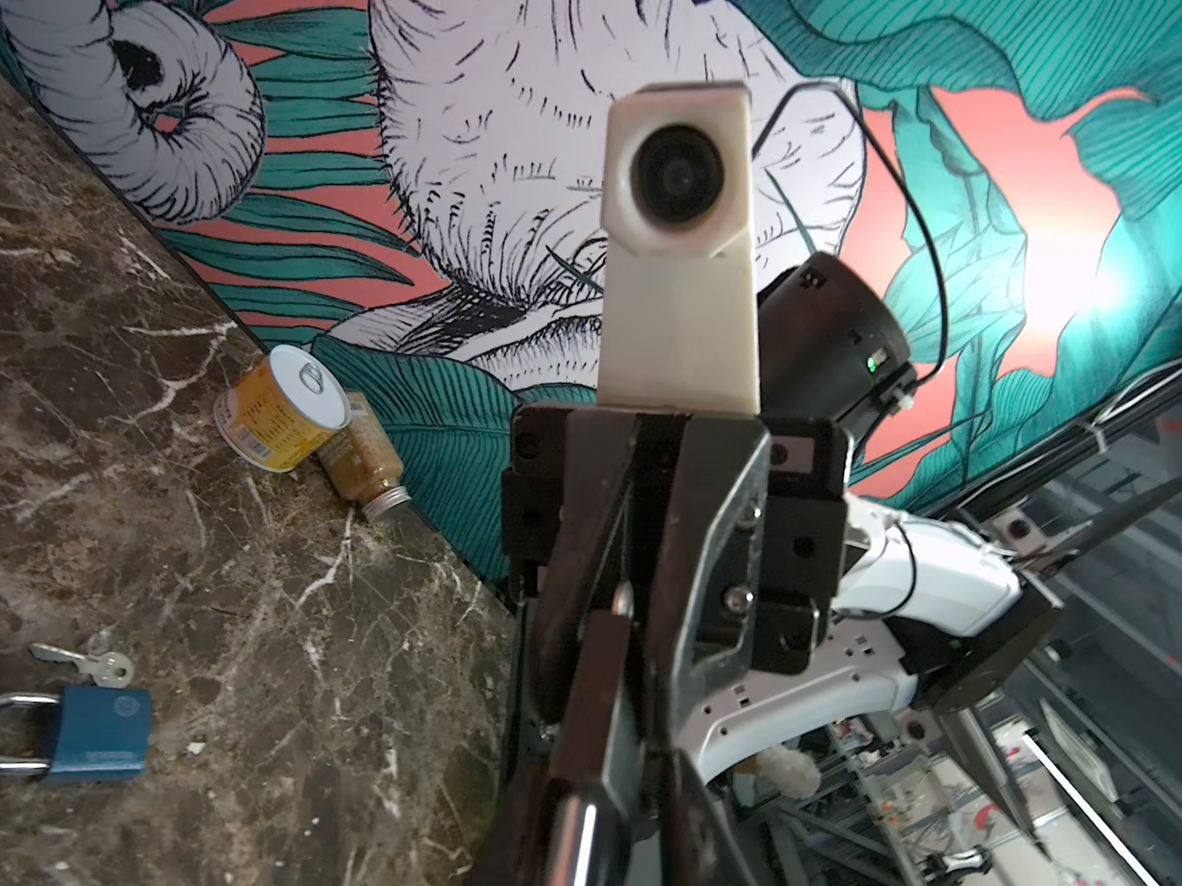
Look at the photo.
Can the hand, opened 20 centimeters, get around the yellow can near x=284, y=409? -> Yes.
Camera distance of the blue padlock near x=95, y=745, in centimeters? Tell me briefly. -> The distance between the lens and the blue padlock near x=95, y=745 is 23.8 centimeters.
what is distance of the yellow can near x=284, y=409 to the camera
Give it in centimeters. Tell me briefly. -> The distance between the lens and the yellow can near x=284, y=409 is 40.9 centimeters.
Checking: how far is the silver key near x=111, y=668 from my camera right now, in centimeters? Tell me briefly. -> The distance between the lens and the silver key near x=111, y=668 is 27.1 centimeters.
